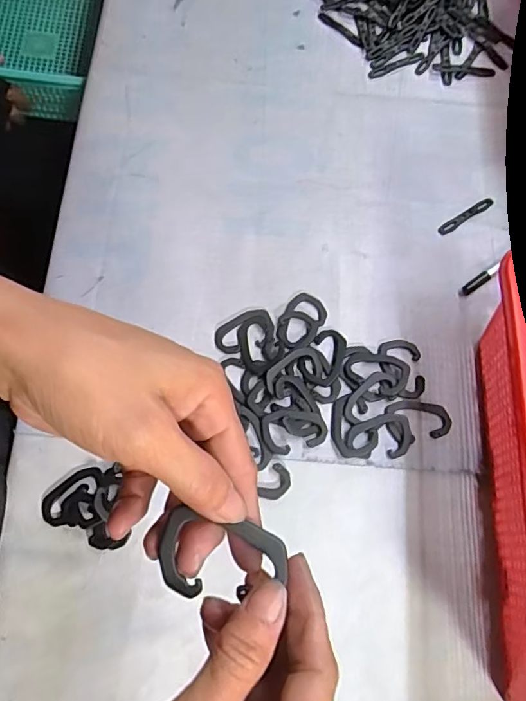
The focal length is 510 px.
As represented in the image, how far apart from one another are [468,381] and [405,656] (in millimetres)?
220

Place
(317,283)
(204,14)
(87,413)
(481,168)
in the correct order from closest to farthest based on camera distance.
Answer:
(87,413)
(317,283)
(481,168)
(204,14)

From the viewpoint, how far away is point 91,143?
1.684 feet

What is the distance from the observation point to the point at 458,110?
54.8cm

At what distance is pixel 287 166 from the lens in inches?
19.93

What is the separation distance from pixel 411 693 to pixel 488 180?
0.457 metres

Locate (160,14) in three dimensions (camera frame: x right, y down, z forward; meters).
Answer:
(-0.117, -0.383, 0.580)

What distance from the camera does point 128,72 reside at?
54.9cm

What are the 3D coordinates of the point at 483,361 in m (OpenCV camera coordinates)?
(0.186, 0.009, 0.430)

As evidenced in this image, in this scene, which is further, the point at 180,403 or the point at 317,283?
the point at 317,283

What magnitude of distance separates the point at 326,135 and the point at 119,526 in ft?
1.456

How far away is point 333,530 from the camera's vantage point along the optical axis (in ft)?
1.281

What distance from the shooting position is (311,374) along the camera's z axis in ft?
1.415

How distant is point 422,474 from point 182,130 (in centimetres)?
40.4

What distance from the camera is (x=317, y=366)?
1.425ft

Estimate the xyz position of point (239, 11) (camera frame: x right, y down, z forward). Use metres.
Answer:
(-0.027, -0.393, 0.590)

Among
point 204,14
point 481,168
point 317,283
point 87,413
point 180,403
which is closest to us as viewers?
point 87,413

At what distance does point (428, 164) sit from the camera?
51.7 cm

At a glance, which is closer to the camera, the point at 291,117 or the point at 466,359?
the point at 466,359

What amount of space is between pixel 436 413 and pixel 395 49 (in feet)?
1.377

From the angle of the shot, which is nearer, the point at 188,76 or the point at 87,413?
the point at 87,413

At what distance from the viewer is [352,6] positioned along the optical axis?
0.595m

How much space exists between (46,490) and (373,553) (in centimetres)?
25.8
